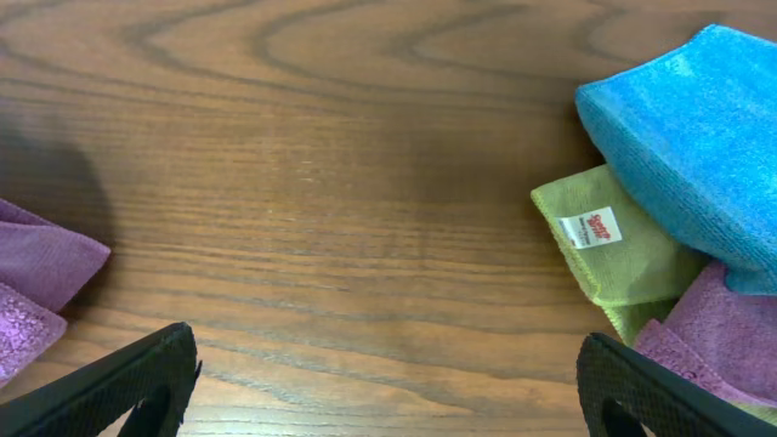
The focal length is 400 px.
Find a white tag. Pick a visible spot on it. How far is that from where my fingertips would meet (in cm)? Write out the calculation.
Where the fingertips would meet: at (384, 361), depth ≈ 9.5 cm
White tag: at (591, 231), depth ≈ 23.7 cm
Ahead = object depth − fingertip depth = 23.7 − 9.5 = 14.2 cm
Right of the fingertips ≈ 12.5 cm
Down from the fingertips ≈ -2.6 cm
Straight-line distance = √(ahead² + right² + down²) = √(14.2² + 12.5² + (-2.6)²) = 19.1 cm
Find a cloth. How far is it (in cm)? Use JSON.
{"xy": [635, 272], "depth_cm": 23.3}
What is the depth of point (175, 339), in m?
0.087
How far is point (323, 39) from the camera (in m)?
0.291
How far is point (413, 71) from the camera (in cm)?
28.4
